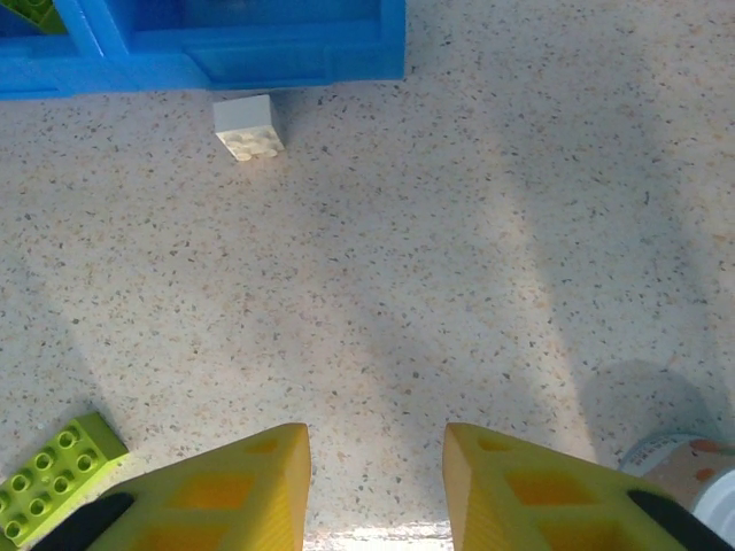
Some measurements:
How far does the spot at [548, 293] sit from the spot at [555, 127]?
a) 6.1 cm b) 10.0 cm c) 16.3 cm
b

How far from the spot at [100, 281] is the spot at [203, 307]?
a) 11.4 cm b) 6.7 cm c) 2.3 cm d) 3.9 cm
b

How far does the spot at [572, 401] lie from the point of view of this shot?
a) 24.7 cm b) 46.4 cm
a

Need depth of the spot at [555, 127] from the camera.
a) 12.8 cm b) 26.8 cm
b

The spot at [203, 307] — depth?
a) 26.4 cm b) 15.8 cm
a

Camera distance of the spot at [103, 346]?
a) 44.9 cm b) 76.4 cm c) 15.5 cm d) 26.4 cm
d

I need to know: is the spot at [218, 243] over 40 cm from the camera?
a) Yes b) No
b

